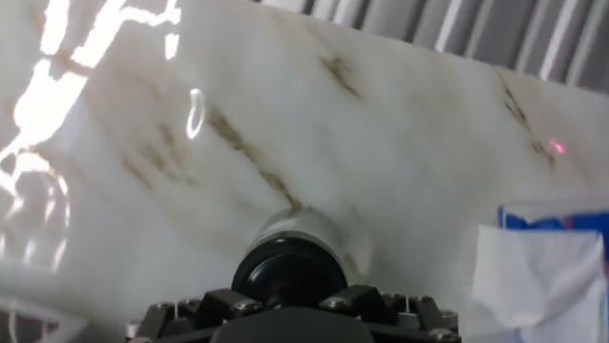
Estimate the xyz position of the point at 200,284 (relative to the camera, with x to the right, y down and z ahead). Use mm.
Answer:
(-82, 89, 369)

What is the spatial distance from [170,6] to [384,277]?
0.868ft

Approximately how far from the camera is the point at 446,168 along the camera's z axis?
35.7 centimetres

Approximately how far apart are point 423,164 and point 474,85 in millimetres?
70

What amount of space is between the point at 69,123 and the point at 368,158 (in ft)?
0.763

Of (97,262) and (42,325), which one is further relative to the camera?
(97,262)

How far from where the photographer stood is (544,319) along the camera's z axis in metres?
0.321

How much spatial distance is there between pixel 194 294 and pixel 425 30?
0.887 feet

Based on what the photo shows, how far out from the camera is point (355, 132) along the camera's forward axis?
1.170ft

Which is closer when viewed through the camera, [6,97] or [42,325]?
[42,325]

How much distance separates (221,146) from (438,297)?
0.204 m

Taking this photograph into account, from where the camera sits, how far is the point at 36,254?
371 mm

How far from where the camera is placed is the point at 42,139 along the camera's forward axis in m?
0.364

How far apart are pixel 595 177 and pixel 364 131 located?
176mm

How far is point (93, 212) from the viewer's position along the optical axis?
1.205ft

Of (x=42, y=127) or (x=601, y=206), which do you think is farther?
(x=42, y=127)

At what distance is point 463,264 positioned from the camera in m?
0.361

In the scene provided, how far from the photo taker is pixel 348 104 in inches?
13.99

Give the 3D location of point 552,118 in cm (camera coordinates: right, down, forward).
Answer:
(18.6, -4.0, 35.4)

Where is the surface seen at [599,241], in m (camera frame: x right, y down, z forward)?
(0.194, 0.046, 0.312)

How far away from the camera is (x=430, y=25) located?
353mm
